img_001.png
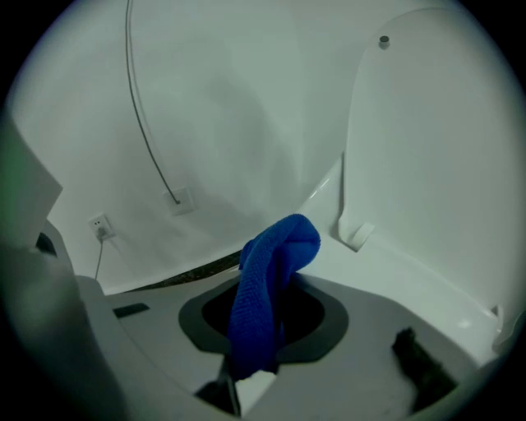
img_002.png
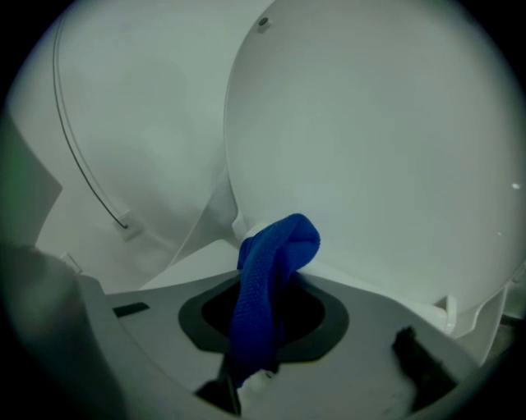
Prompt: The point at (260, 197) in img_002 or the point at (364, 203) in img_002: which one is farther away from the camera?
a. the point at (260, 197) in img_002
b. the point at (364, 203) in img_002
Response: a

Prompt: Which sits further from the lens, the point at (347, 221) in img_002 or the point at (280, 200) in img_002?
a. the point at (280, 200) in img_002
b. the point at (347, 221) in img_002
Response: a

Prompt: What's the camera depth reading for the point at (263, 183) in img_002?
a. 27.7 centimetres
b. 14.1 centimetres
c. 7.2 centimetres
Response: b

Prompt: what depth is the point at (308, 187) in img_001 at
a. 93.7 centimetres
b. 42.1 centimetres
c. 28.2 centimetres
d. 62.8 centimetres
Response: d

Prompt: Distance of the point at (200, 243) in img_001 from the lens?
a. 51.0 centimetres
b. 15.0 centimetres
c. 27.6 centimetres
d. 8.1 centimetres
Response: a

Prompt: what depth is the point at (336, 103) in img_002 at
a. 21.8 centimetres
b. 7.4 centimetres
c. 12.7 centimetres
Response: b

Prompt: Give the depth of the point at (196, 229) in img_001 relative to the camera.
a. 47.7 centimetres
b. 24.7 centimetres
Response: a

